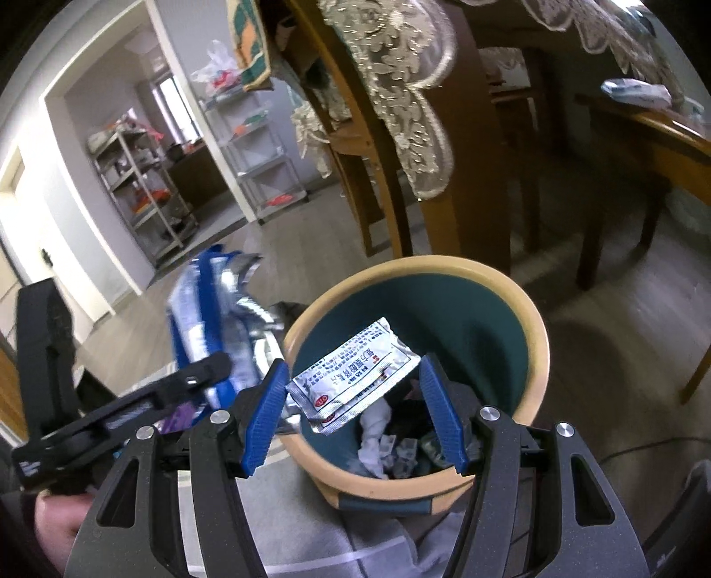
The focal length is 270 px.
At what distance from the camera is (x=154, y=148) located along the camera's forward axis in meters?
1.900

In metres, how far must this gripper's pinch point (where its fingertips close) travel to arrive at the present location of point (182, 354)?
0.140

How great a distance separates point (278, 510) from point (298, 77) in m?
0.705

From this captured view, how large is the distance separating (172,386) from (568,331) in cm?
59.9

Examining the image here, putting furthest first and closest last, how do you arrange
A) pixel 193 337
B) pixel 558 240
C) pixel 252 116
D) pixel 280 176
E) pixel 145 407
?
pixel 280 176, pixel 252 116, pixel 558 240, pixel 193 337, pixel 145 407

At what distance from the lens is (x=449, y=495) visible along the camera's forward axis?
5.20 inches

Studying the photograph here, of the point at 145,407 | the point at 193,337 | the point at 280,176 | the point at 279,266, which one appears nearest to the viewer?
the point at 145,407

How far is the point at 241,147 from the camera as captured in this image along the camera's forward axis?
139.4 cm

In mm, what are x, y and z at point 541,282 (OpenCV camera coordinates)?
(428, -28, 532)

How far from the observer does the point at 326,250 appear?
990 mm

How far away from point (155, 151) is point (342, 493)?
2973 mm

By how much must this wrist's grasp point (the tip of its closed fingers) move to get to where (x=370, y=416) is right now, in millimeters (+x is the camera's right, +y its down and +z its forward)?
(18, 131, 220)

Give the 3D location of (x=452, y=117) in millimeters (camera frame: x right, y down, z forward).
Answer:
(99, -183, 228)

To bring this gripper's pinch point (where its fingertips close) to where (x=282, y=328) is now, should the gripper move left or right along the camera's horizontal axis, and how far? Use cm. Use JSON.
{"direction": "left", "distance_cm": 5.1}

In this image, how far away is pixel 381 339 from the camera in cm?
12.3

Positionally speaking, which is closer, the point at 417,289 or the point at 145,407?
the point at 145,407

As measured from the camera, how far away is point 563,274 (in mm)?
516

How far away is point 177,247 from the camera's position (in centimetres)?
212.8

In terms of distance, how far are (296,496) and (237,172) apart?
171.9 cm

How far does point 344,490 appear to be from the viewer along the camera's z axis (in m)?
0.153

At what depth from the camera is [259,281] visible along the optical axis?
1.007m

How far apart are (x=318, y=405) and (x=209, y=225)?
8.352ft

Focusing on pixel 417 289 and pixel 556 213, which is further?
pixel 556 213

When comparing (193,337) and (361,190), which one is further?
(361,190)

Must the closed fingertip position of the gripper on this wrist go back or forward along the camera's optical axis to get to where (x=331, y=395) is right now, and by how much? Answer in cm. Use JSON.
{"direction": "back", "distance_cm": 1.9}

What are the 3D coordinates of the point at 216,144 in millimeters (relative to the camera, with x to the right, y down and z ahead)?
(-857, -912, 1330)

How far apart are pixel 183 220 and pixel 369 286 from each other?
9.020 ft
